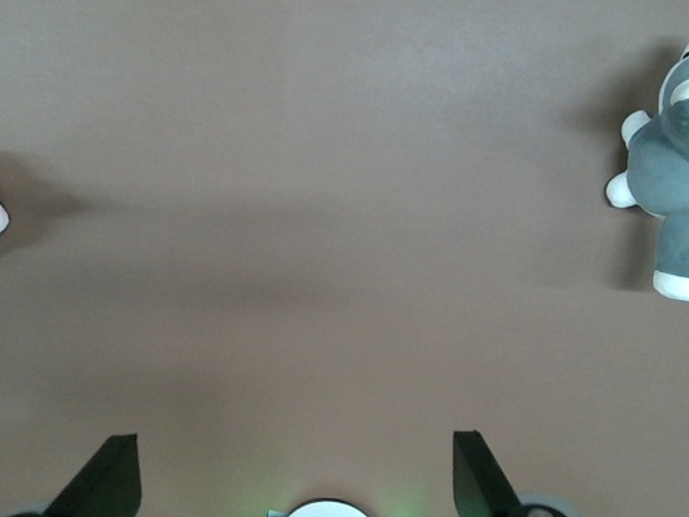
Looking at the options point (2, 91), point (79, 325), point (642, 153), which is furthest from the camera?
point (79, 325)

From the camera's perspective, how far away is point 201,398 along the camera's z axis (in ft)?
2.38

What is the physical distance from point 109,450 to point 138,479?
0.02 metres

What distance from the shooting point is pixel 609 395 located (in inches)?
27.92

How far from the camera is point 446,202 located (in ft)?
2.14

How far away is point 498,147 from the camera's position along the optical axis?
63.3 cm

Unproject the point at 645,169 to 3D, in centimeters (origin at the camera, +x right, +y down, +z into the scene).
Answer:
(32.5, -9.6, 57.7)

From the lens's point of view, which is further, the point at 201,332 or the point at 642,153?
the point at 201,332

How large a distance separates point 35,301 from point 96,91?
29.2 centimetres

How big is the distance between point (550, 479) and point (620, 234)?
0.35 metres

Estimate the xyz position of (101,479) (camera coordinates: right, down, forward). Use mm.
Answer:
(-57, 52, 124)

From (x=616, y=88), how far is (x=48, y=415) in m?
0.85

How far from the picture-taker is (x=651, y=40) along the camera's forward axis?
59.8 centimetres

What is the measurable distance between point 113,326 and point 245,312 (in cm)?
18.1

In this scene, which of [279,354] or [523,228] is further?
[279,354]

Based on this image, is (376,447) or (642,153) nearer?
(642,153)

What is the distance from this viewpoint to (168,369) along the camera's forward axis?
0.72 metres

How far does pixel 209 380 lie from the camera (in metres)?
0.72

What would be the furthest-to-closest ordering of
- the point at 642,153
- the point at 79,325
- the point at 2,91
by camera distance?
1. the point at 79,325
2. the point at 2,91
3. the point at 642,153

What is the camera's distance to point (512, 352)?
0.70 m

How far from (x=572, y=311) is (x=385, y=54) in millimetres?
394

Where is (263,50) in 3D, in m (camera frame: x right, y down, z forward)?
(-0.095, -0.243, 0.612)

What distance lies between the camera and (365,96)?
62.3 cm
